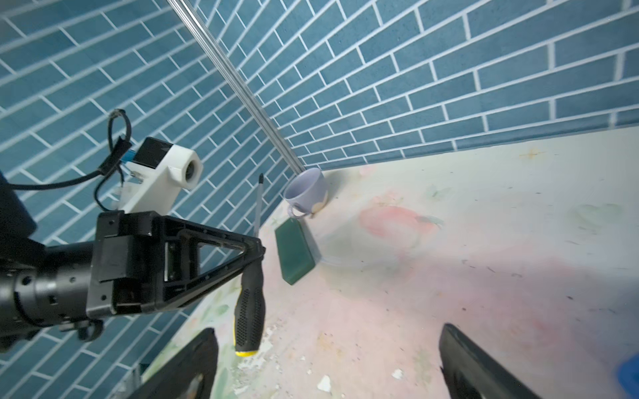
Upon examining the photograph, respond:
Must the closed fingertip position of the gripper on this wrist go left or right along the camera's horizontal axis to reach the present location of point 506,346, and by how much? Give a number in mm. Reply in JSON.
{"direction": "right", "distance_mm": 187}

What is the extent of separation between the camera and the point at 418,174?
0.482 metres

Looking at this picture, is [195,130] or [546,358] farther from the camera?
[195,130]

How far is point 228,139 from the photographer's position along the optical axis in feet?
2.409

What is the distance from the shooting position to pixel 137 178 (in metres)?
0.186

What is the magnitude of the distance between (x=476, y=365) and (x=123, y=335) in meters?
0.795

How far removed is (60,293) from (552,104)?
0.619 m

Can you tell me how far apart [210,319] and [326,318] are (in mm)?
338

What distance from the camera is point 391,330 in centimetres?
29.9

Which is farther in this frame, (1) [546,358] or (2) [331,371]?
(2) [331,371]

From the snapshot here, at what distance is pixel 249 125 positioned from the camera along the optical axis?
2.543ft

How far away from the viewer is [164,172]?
0.188m

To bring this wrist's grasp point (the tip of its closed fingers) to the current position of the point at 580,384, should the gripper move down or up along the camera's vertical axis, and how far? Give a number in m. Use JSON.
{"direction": "down", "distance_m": 0.089}

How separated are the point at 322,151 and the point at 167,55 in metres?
0.498

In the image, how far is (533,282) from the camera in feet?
0.822

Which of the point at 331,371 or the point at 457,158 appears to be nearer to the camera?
the point at 331,371

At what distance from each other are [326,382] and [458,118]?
490 millimetres

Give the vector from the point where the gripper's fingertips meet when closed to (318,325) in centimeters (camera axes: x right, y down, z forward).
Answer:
(-0.6, 13.2, 27.1)

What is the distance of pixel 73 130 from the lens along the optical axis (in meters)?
0.505

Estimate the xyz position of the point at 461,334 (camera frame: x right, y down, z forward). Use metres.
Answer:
(0.050, 0.043, 0.080)

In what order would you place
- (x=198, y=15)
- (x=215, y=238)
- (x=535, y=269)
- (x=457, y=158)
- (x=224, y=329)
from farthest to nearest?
(x=198, y=15) > (x=224, y=329) > (x=457, y=158) > (x=535, y=269) > (x=215, y=238)

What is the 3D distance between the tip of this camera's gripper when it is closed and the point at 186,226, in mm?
140

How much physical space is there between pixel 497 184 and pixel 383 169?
24.9 centimetres

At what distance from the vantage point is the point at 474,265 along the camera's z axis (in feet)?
0.969

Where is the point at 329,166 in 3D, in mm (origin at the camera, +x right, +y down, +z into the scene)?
(30, -125, 782)

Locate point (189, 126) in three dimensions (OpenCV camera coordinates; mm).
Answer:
(-387, -217, 659)

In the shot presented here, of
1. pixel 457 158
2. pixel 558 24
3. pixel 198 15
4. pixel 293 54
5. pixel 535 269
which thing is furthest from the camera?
pixel 198 15
